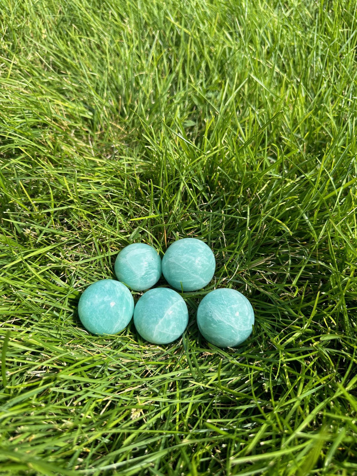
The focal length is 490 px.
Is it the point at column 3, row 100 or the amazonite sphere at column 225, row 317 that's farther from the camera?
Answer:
The point at column 3, row 100.
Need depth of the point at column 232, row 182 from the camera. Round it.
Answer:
Approx. 0.47 m.
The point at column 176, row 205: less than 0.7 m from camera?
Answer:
Yes.
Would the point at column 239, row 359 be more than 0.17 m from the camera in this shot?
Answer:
Yes.
